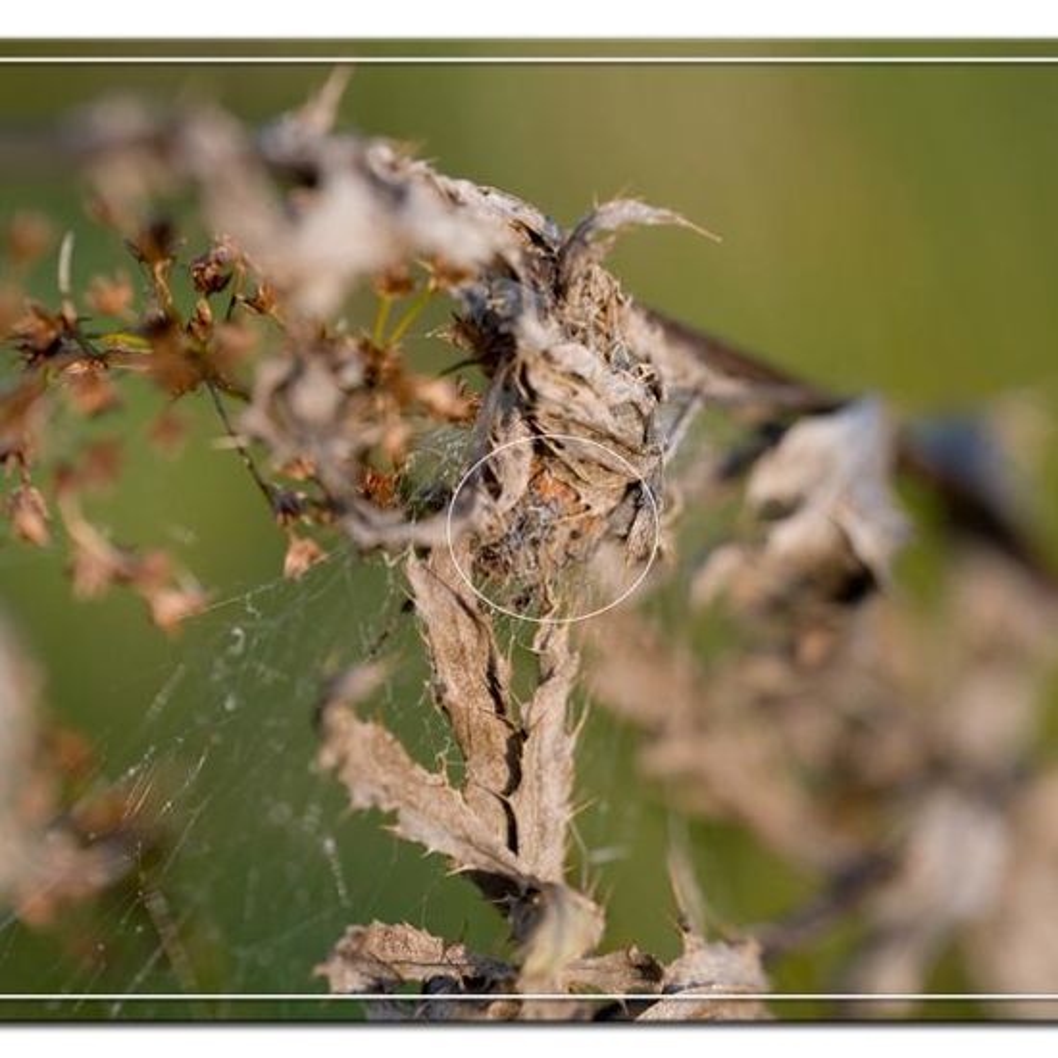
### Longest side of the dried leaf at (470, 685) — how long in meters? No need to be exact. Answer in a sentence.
It's about 0.03 m long.

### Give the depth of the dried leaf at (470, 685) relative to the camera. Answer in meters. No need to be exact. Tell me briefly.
Approximately 0.23 m.

